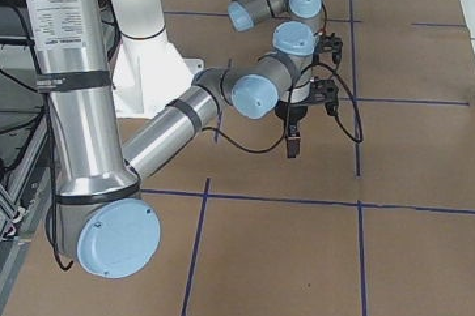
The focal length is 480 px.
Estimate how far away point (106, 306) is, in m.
1.079
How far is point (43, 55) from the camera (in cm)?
60.8
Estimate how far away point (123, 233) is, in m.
0.662
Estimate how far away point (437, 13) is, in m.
1.719
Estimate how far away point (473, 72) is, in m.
1.538
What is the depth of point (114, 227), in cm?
64.9
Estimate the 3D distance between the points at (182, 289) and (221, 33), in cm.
96.1
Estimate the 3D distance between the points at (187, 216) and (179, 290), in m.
0.205
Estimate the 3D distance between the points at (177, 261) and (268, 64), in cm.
51.7
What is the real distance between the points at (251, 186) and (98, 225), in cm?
66.5
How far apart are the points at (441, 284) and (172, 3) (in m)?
1.362
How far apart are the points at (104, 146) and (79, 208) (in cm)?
8.9
